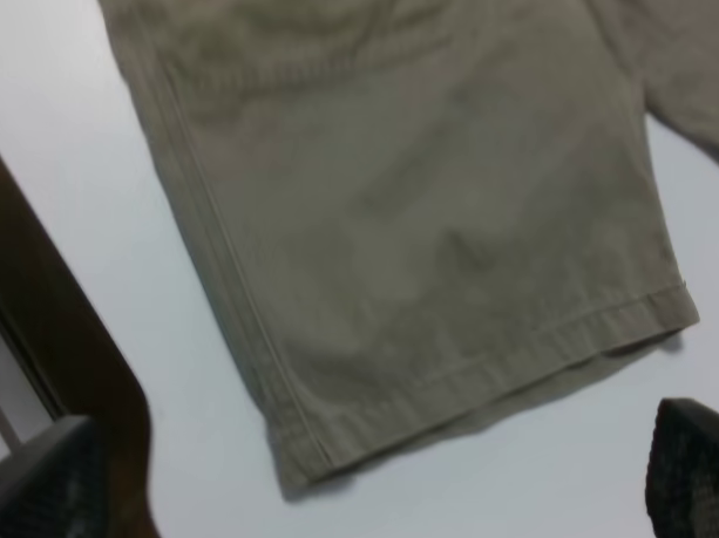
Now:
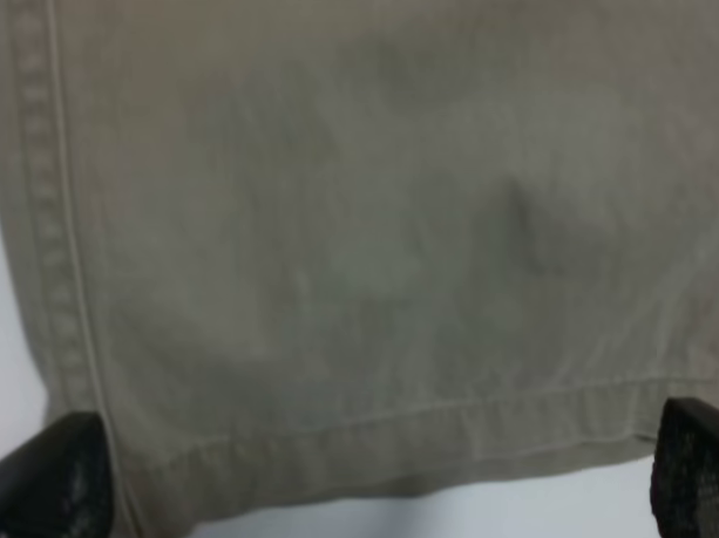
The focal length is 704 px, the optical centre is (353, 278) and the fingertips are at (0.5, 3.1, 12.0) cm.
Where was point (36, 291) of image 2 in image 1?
[248, 348]
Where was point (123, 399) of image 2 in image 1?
[301, 388]
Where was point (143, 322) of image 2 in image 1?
[298, 345]
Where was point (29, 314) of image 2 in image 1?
[247, 363]
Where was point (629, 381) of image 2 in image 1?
[574, 318]
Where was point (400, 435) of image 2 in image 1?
[452, 385]
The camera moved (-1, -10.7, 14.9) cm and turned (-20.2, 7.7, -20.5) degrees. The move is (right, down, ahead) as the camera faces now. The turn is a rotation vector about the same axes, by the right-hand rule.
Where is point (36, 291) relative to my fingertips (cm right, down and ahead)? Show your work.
Match in image 1: (248, 348)
Lens distortion: small
Without the rotation = (248, 348) rotated by (20.2, -7.7, 20.5) degrees = (171, 36)
Parallax in y = 36 - 291 = -255 px
Pixels from centre = 36 - 278 = -242 px
Depth = (focal length * move down - pixels from centre * move ahead) / parallax = (704 * (-10.7) - (-242) * 14.9) / (-255) = (-7532.8 - (-3605.8)) / (-255) = -3927 / (-255) = 15.4 cm
Right of the camera = (x - centre x) * depth / focal length = (36 - 353) * 15.4 / 704 = -6.9 cm
Down from the camera = (y - centre y) * depth / focal length = (291 - 278) * 15.4 / 704 = 0.3 cm
Offset = (right, down, depth) - fingertips = (-6.9, 0.3, 15.4) - (0.5, 3.1, 12.0) = (-7.4, -2.8, 3.4) cm
Would closing now pinch that exact spot? no
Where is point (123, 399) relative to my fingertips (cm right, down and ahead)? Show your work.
Match in image 1: (301, 388)
Lens distortion: small
Without the rotation = (301, 388) rotated by (20.2, -7.7, 20.5) degrees = (213, 98)
Parallax in y = 98 - 399 = -301 px
Pixels from centre = 98 - 278 = -180 px
Depth = (focal length * move down - pixels from centre * move ahead) / parallax = (704 * (-10.7) - (-180) * 14.9) / (-301) = (-7532.8 - (-2682)) / (-301) = -4850.8 / (-301) = 16.1 cm
Right of the camera = (x - centre x) * depth / focal length = (123 - 353) * 16.1 / 704 = -5.3 cm
Down from the camera = (y - centre y) * depth / focal length = (399 - 278) * 16.1 / 704 = 2.8 cm
Offset = (right, down, depth) - fingertips = (-5.3, 2.8, 16.1) - (0.5, 3.1, 12.0) = (-5.8, -0.3, 4.1) cm
Would closing now pinch that exact spot? no
